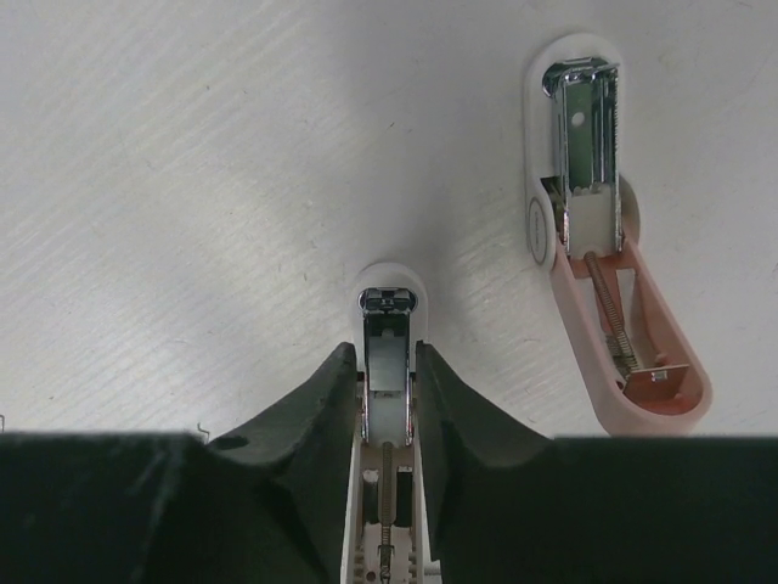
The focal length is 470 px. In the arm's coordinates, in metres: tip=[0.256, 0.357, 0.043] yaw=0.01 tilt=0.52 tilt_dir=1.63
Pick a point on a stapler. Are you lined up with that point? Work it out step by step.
Stapler: pixel (392, 286)
Where the gripper would land: (386, 346)
Gap right in the image ~ 0.001 m
Gap up in the image ~ 0.016 m
Image right, in the arm's axes = (cos(yaw), sin(yaw)) = (cos(0.01), sin(0.01)) = (1.000, 0.010)
Image up, in the arm's axes = (-sin(yaw), cos(yaw)) = (-0.010, 1.000)
Move = gap right * image right + gap up * image up = 0.001 * (1.000, 0.010) + 0.016 * (-0.010, 1.000) = (0.001, 0.016) m
Target = tip + move = (0.256, 0.357) + (0.001, 0.016) = (0.257, 0.373) m
Distance to move = sqrt(0.001**2 + 0.016**2) = 0.016 m
Lined up (within 0.02 m)? 0.016 < 0.02, so yes
